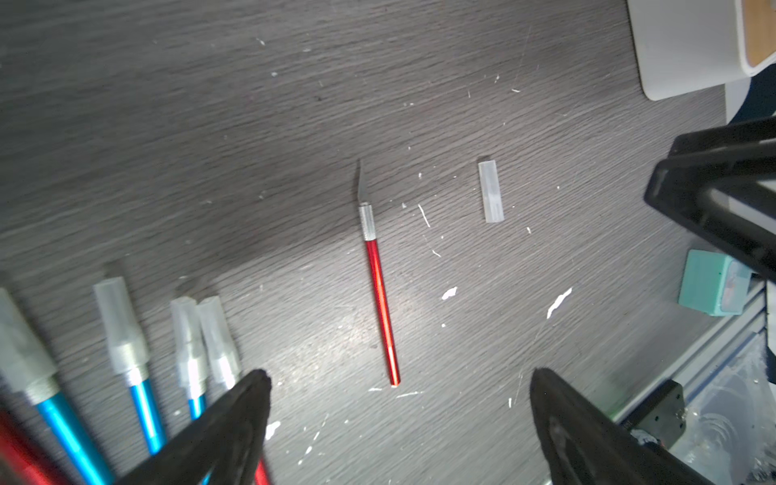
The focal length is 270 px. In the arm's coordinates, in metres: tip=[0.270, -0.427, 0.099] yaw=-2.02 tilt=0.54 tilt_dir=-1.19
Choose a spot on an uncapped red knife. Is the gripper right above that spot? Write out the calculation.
Uncapped red knife: pixel (380, 311)
Where the gripper would land: (346, 310)
Offset right in the picture: about 0.021 m
Offset up in the picture: about -0.002 m
Picture right, in the arm's axes = (cos(yaw), sin(yaw)) = (cos(-2.02), sin(-2.02)) = (-0.434, -0.901)
Picture up, in the arm's axes = (-sin(yaw), cos(yaw)) = (0.901, -0.434)
Move = offset right * picture right + offset up * picture up = 0.021 * (-0.434, -0.901) + (-0.002) * (0.901, -0.434) = (-0.011, -0.018) m
Target = tip + move = (0.270, -0.427) + (-0.011, -0.018) = (0.259, -0.445) m
Distance to move = sqrt((-0.011)^2 + (-0.018)^2) = 0.021 m
Lined up (within 0.02 m)? 0.021 >= 0.02, so no
